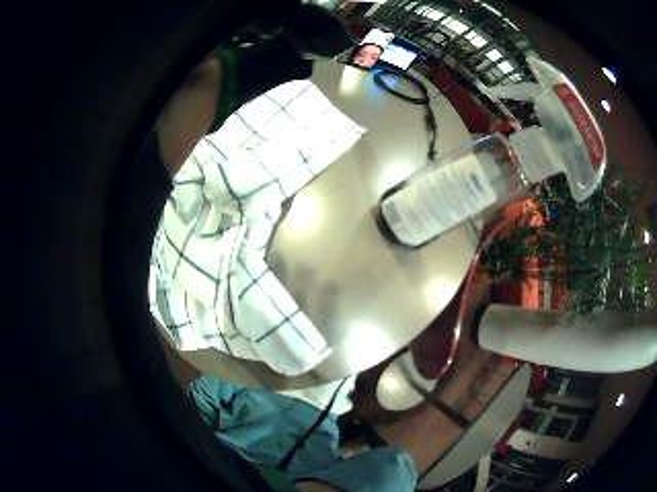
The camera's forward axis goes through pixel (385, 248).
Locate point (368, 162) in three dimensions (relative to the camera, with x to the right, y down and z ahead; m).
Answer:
(-0.027, -0.140, 0.253)

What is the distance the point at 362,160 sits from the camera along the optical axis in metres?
0.249

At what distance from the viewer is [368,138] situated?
0.254 meters

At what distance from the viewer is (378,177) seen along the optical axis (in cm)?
25.4

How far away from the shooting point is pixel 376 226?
0.242 meters

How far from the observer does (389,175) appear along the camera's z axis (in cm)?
25.9

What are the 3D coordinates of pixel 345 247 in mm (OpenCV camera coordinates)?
(-54, -1, 226)

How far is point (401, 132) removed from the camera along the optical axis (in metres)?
0.281

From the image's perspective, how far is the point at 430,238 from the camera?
0.212m

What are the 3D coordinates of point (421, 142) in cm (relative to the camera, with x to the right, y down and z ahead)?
(7.3, -21.3, 29.0)

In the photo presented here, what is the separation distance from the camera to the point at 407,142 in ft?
0.920

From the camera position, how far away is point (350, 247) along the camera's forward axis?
8.96 inches

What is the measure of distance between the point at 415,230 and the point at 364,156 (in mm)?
154
